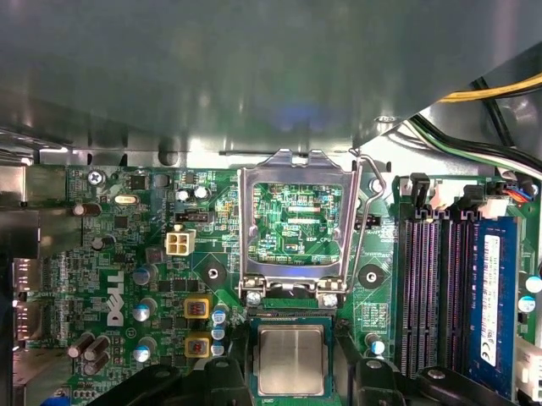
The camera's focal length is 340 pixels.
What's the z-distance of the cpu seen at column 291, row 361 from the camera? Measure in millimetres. 151
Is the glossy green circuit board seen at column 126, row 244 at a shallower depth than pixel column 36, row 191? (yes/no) No
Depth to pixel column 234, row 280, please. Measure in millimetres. 158
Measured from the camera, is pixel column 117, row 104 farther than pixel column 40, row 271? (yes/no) No
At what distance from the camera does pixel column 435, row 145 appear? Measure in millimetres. 151
